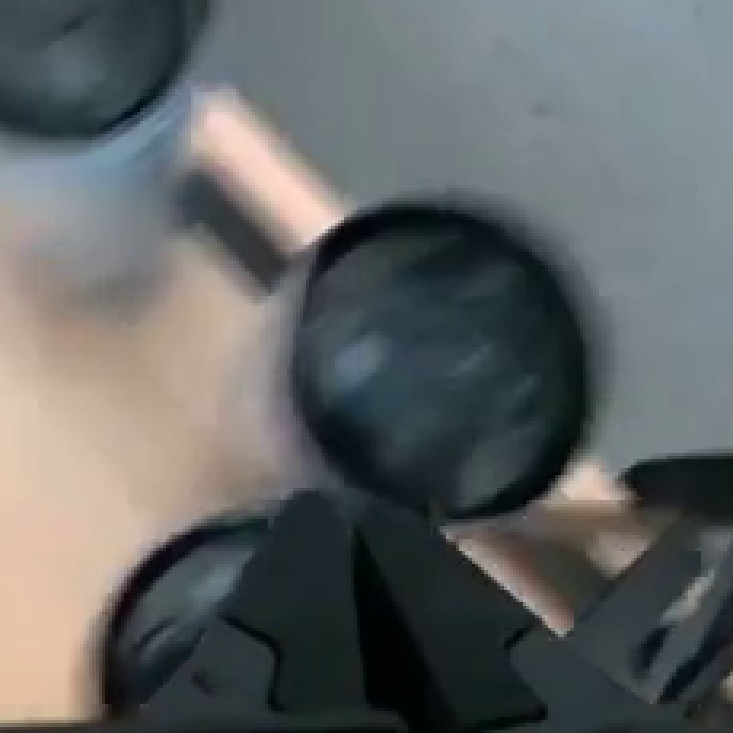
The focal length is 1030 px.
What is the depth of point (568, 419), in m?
0.161
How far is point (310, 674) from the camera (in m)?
0.067
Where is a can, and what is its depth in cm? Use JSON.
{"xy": [422, 358], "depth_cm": 15.8}
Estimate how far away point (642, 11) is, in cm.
129.9
